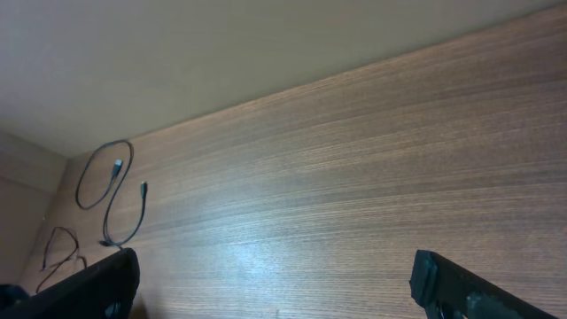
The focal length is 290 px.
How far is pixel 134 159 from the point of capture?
0.687m

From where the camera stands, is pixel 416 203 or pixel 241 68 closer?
pixel 416 203

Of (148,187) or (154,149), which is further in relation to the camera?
(154,149)

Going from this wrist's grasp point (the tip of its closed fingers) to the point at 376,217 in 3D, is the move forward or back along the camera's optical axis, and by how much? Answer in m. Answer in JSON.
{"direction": "forward", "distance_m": 0.277}

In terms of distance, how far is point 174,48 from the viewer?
471 millimetres

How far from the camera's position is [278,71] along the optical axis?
508 millimetres

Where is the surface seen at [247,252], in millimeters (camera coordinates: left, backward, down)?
(50, -439, 142)

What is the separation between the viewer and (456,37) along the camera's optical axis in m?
0.424

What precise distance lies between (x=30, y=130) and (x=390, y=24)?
2.818ft

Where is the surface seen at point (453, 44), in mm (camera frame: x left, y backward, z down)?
(-256, -422, -169)

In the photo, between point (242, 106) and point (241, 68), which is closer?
point (241, 68)

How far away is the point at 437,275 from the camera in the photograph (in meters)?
0.084

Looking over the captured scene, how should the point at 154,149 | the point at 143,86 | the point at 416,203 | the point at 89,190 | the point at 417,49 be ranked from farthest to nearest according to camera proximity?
1. the point at 89,190
2. the point at 154,149
3. the point at 143,86
4. the point at 417,49
5. the point at 416,203

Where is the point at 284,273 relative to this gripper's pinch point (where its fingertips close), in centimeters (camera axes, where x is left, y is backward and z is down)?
(-0.6, -30.3, 12.4)

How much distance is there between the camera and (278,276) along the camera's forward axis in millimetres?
400

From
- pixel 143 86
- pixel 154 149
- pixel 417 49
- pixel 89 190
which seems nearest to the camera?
pixel 417 49

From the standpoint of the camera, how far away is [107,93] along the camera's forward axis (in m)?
0.579

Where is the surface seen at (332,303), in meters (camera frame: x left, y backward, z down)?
(-0.064, -0.353, 0.179)

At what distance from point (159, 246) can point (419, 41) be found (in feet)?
1.854

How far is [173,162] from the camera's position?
613 mm

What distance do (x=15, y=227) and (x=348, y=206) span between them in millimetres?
835

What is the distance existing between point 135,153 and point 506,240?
716 millimetres

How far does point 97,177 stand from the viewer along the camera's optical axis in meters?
0.730

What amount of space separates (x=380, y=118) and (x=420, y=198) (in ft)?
0.439

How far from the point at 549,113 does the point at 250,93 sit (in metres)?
0.446

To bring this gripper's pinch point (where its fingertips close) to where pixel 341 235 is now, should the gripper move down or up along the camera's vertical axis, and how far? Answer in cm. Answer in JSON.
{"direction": "down", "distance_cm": 6.7}

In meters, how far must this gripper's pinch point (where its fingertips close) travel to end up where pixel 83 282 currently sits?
0.054
